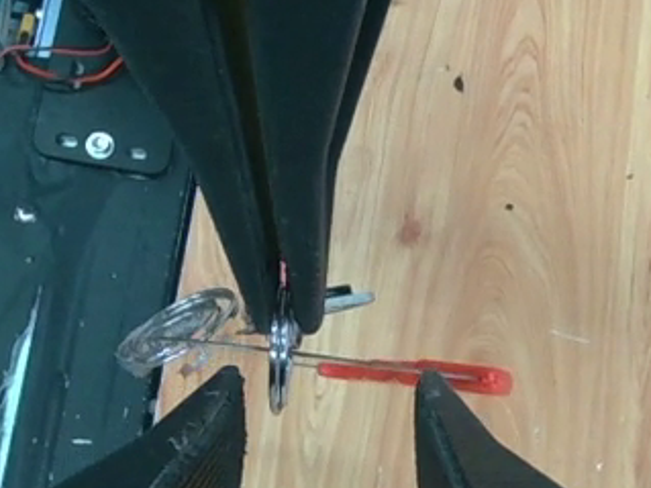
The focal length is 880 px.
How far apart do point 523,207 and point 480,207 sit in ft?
0.08

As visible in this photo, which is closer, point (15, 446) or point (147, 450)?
point (147, 450)

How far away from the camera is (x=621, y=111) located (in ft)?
1.64

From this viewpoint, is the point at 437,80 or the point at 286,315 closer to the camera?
the point at 286,315

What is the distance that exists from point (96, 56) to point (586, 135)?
27.0 centimetres

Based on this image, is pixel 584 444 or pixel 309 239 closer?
pixel 309 239

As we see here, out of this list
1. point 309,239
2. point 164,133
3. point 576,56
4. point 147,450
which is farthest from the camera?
point 576,56

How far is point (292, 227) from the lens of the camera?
0.425 feet

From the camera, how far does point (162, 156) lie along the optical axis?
18.11 inches

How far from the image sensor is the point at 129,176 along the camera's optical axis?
18.09 inches

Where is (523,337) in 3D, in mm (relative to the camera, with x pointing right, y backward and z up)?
(107, -470, -51)

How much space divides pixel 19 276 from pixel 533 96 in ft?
0.96

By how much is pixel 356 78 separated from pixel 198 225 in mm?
349

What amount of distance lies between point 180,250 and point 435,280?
13.6cm

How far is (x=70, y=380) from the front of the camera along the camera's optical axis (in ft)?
1.45

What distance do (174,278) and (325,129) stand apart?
0.35 m

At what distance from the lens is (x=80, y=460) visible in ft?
1.43

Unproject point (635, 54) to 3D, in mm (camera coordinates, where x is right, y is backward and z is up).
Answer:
(181, -505, 110)

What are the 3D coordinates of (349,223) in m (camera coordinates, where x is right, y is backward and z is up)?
(0.014, -0.470, 0.011)

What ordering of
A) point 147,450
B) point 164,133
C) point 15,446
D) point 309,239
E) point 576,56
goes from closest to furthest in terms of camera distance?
point 147,450 < point 309,239 < point 15,446 < point 164,133 < point 576,56

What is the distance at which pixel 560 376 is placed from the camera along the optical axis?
468mm

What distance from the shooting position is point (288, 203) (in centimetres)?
12.6

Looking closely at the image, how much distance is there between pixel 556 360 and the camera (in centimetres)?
47.0
